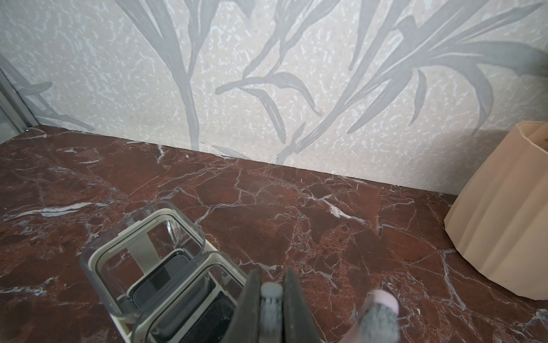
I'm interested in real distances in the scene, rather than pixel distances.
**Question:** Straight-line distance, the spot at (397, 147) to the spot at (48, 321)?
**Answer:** Estimated: 586 mm.

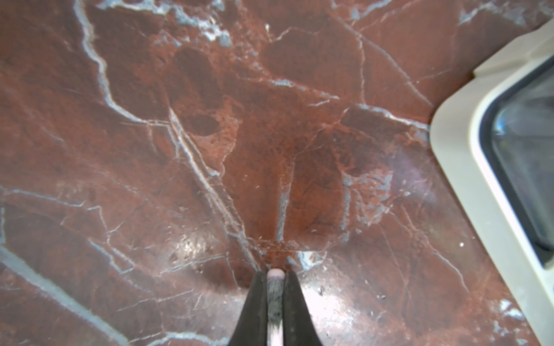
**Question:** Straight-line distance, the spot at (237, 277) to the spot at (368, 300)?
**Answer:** Estimated: 69 mm.

